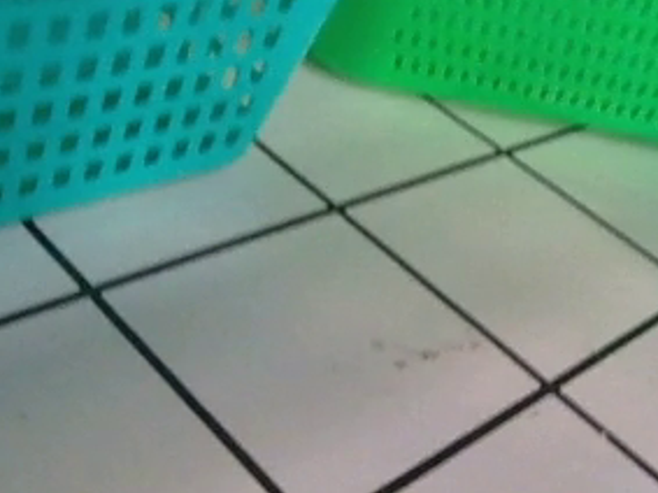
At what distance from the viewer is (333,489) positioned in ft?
0.750

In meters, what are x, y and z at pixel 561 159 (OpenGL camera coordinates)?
(0.100, 0.037, -0.402)

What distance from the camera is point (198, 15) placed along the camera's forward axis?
0.848 feet

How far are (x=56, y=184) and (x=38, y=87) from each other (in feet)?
0.137

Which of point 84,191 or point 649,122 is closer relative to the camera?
point 84,191

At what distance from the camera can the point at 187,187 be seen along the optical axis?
0.318 m

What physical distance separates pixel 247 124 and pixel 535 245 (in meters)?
0.115

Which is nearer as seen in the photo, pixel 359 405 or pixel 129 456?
pixel 129 456

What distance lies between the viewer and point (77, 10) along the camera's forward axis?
227 millimetres

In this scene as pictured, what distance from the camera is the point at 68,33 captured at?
232mm

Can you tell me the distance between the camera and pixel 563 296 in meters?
0.322

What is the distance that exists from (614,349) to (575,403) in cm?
3.6

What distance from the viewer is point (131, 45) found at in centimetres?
24.8

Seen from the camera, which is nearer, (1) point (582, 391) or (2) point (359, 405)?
(2) point (359, 405)

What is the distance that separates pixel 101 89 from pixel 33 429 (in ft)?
0.306

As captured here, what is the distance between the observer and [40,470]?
0.698ft

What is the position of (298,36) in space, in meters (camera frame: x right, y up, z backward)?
(-0.009, 0.064, -0.292)
